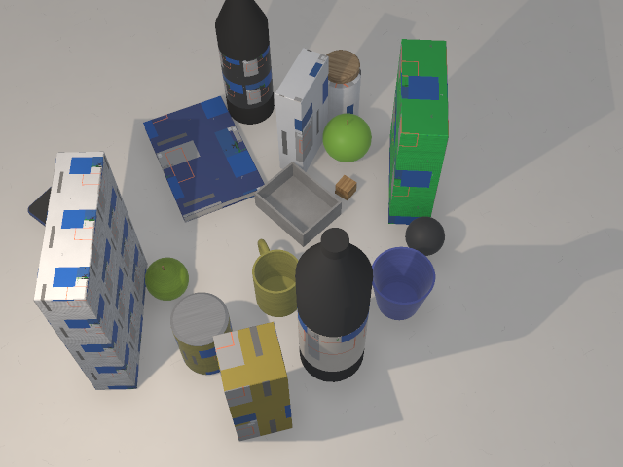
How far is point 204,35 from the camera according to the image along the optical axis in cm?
143.0

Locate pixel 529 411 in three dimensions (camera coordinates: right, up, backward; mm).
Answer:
(286, -234, -1094)

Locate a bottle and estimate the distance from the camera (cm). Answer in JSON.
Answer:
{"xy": [333, 305], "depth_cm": 91.2}

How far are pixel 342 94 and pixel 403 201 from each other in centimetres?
19.5

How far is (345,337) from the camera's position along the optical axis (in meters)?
0.987

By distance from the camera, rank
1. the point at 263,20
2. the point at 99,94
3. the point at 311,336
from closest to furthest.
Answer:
the point at 311,336 < the point at 263,20 < the point at 99,94

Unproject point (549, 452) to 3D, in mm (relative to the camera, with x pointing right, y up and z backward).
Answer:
(305, -282, -1066)

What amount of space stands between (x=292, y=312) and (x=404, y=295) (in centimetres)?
16.0

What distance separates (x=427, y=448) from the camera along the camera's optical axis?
107.1 cm

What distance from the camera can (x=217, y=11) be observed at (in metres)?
1.458

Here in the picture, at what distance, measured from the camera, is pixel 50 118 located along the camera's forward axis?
134.4 cm

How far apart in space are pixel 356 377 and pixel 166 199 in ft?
1.312

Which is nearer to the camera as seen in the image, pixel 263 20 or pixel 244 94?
pixel 263 20

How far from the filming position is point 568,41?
141.5 cm

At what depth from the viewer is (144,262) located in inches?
46.64

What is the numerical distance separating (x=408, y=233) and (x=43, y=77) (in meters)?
0.672

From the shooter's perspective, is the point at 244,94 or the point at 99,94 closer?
the point at 244,94

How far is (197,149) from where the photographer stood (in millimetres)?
1292

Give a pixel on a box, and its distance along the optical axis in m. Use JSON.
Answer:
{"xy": [92, 271], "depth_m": 0.902}
